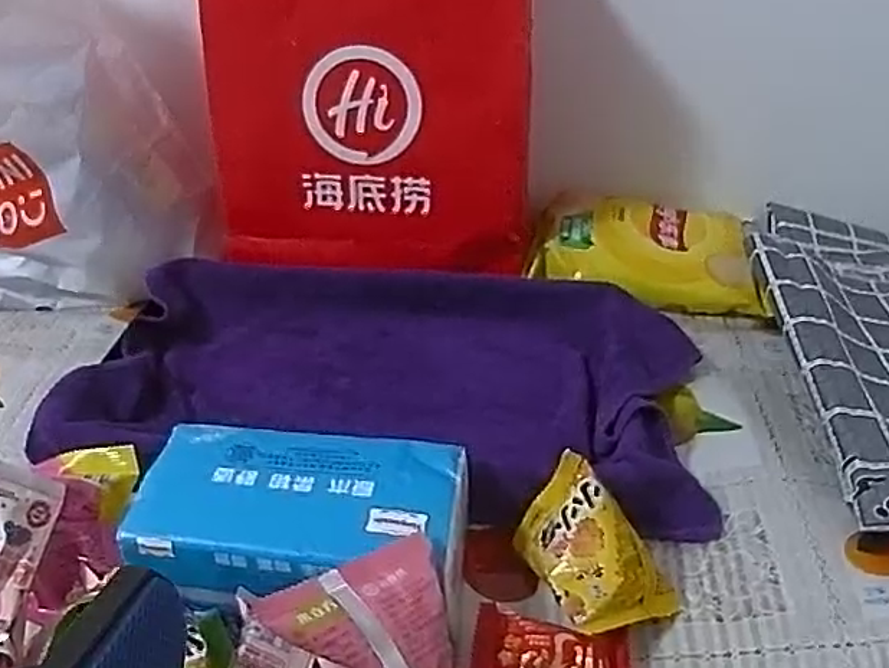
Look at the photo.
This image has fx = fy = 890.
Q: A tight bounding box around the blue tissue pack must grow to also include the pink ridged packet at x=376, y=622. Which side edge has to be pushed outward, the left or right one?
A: right
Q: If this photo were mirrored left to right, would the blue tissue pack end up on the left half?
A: no
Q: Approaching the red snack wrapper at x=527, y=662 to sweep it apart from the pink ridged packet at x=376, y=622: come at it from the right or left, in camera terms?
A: left
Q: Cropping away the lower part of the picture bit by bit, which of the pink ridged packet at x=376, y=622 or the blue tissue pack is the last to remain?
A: the blue tissue pack
